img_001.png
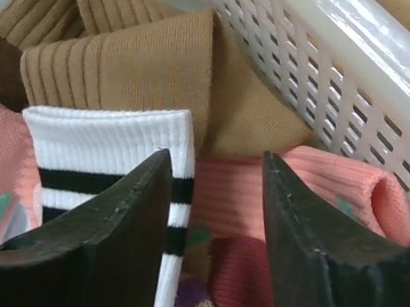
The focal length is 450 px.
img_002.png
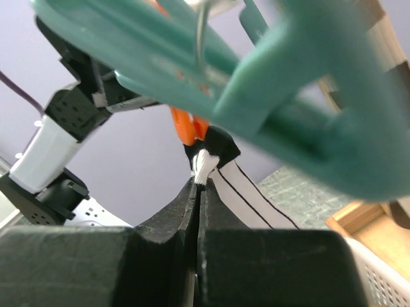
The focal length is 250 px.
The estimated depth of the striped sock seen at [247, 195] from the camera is 158 mm.
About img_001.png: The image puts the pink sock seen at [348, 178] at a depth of 135 mm.
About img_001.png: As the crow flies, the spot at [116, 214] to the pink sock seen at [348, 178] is 74 mm.
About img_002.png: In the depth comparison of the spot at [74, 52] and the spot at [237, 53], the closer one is the spot at [74, 52].
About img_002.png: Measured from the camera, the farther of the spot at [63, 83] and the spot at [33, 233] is the spot at [63, 83].
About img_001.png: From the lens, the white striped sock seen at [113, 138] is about 171 mm away.
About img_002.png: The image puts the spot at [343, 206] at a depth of 519 mm.
